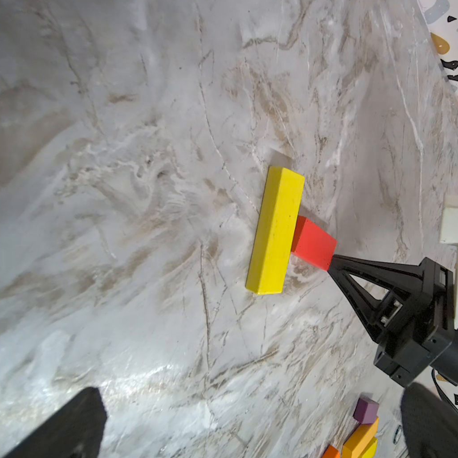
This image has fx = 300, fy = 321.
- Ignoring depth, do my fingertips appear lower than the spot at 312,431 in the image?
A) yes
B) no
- B)
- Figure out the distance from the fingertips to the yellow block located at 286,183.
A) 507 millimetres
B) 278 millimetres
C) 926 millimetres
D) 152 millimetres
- D)
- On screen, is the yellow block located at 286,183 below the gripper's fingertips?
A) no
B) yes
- A)
